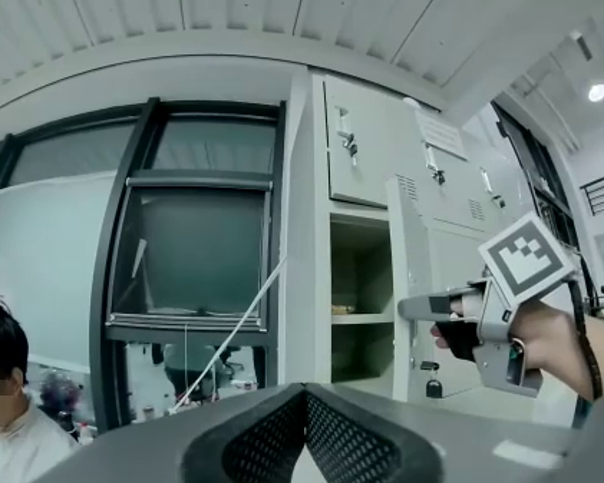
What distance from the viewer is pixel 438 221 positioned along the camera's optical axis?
1.688ft

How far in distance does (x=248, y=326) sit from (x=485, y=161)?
1.258 metres

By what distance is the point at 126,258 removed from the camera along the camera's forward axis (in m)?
1.038

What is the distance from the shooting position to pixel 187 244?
1160mm

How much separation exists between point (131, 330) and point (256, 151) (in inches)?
51.82

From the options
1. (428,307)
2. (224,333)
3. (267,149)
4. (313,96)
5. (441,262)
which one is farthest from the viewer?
(267,149)

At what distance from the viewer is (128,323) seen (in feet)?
2.774

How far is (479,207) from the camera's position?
0.586 metres

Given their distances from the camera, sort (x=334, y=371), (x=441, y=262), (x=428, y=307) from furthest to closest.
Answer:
(x=334, y=371), (x=441, y=262), (x=428, y=307)

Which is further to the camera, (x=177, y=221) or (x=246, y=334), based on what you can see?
(x=177, y=221)

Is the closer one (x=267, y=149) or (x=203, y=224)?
(x=203, y=224)

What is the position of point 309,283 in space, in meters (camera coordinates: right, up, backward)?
(0.015, -0.086, -0.441)

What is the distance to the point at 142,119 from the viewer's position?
119.1cm

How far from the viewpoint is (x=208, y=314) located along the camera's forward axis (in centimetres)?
107.4

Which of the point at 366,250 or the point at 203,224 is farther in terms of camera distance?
the point at 203,224

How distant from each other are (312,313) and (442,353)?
328 mm

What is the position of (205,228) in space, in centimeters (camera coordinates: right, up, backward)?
(-54.7, 8.5, -119.6)

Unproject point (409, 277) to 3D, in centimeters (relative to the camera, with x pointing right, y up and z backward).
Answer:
(14.7, -4.5, -27.3)

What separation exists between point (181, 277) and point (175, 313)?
0.664 feet

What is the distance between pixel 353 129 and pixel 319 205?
0.808 ft

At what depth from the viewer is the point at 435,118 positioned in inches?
26.77

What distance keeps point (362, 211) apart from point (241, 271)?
0.865 metres

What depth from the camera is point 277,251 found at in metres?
1.111
